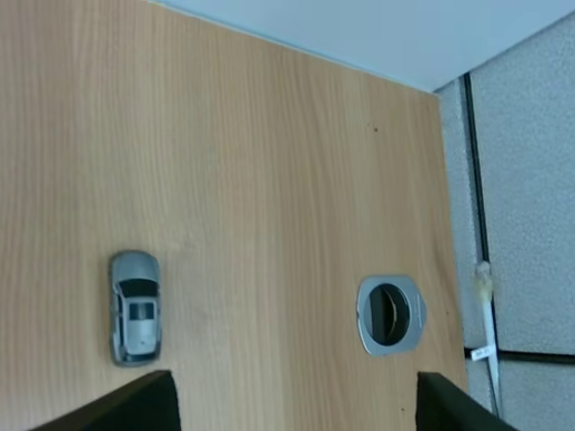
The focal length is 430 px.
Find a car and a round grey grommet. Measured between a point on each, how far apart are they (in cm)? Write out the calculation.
Car: pixel (134, 271), depth ≈ 24.9 cm
Round grey grommet: pixel (391, 304), depth ≈ 39.0 cm
Difference across the image ≈ 16.7 cm
Depth difference = 39.0 - 24.9 = 14.1 cm
Total distance = sqrt(difference across the image^2 + depth difference^2) = sqrt(16.7^2 + 14.1^2) = 21.9 cm
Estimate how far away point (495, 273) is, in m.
0.415
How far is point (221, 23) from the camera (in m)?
0.312
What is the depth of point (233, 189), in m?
0.308
